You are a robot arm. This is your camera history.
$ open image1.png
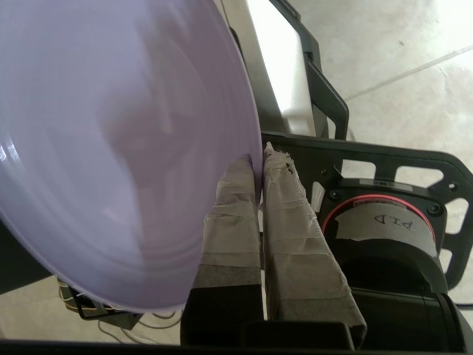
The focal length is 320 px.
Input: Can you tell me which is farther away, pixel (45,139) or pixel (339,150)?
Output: pixel (339,150)
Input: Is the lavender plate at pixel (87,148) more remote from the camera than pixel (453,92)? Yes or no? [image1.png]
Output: no
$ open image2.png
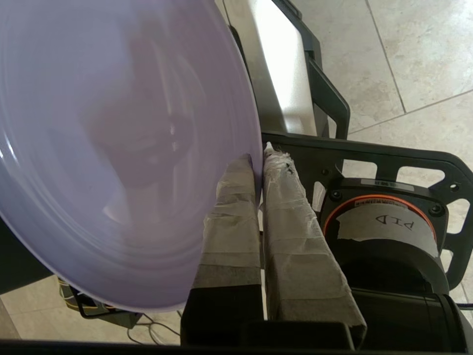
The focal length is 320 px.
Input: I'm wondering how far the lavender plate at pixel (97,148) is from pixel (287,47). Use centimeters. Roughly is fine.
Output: 33 cm
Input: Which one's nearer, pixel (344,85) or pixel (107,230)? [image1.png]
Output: pixel (107,230)
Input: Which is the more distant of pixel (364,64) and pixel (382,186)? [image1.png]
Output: pixel (364,64)
